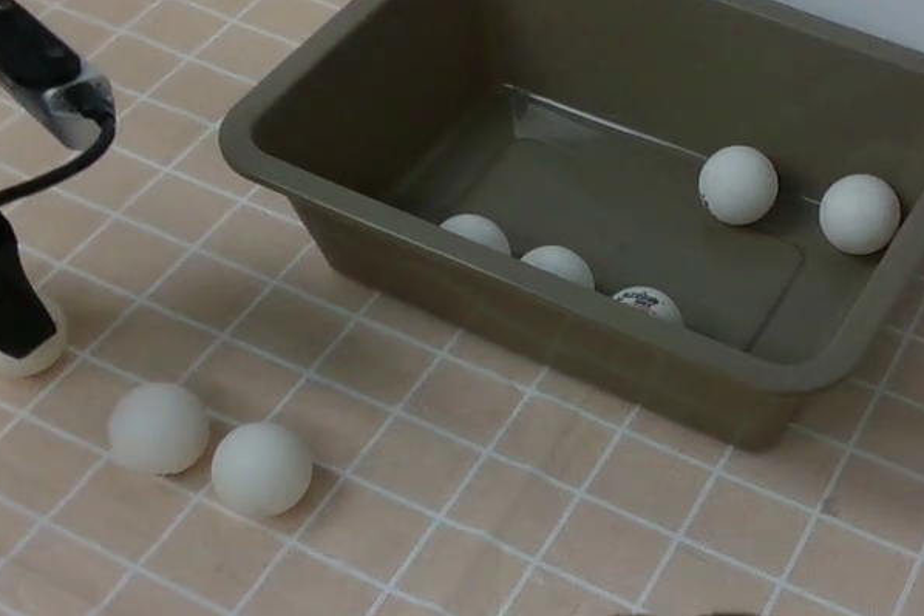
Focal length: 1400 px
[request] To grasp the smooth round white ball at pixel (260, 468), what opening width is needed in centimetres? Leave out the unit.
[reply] 4.0
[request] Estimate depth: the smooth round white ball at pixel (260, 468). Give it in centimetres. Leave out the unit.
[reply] 58.1
